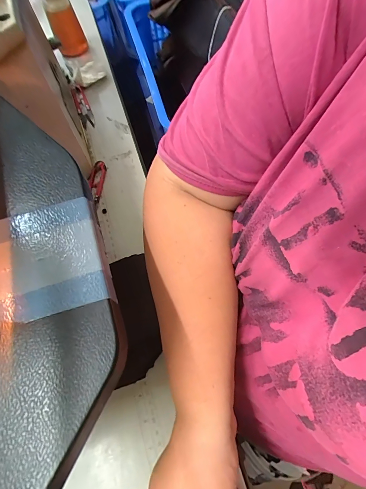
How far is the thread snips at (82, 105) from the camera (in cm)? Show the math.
Edge pixels: (71, 85), (86, 128)
Real size ≈ 8.0 cm
Apparent size = √((86 - 71)² + (128 - 85)²) = 46 px
Focal length ≈ 290 px
Depth = focal length · real size / apparent size = 290 · 8.0 / 46 = 50.4 cm
